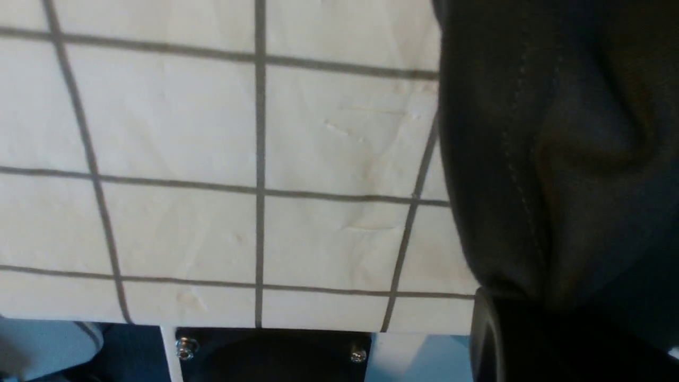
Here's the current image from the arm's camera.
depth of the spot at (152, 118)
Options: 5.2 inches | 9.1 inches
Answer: 5.2 inches
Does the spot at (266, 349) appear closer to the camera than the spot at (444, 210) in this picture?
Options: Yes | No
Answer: No
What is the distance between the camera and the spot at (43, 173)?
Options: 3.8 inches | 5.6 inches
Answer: 5.6 inches
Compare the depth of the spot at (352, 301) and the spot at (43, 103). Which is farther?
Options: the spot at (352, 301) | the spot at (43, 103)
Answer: the spot at (352, 301)
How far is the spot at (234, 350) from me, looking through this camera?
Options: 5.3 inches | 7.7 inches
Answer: 7.7 inches
